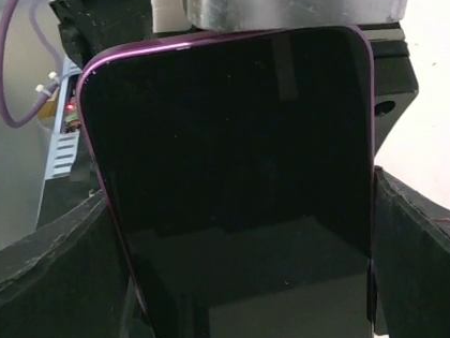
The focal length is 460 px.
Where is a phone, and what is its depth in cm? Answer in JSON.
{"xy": [227, 128], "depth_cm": 11.2}
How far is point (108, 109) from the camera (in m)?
0.105
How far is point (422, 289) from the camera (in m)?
0.106
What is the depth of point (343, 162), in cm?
12.0
